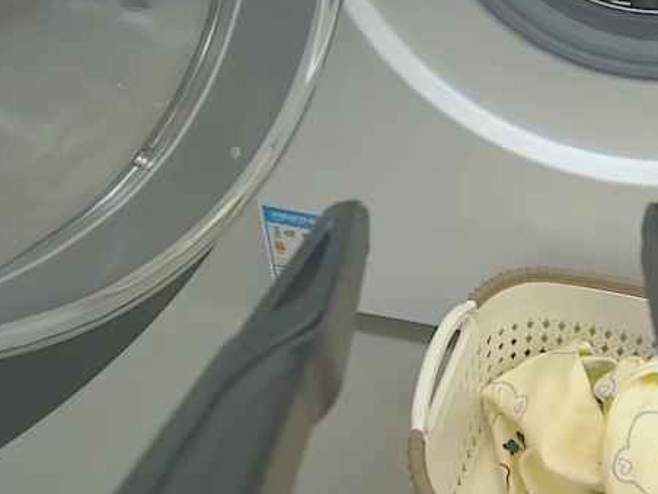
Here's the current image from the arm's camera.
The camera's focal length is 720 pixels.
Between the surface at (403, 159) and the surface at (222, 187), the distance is 0.251 m.
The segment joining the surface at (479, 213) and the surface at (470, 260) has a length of 0.053 m.
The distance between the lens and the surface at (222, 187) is 0.310 m.
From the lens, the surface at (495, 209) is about 0.537 m away.
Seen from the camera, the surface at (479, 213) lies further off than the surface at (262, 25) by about 0.217 m.
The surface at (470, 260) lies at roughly 0.584 m from the camera.
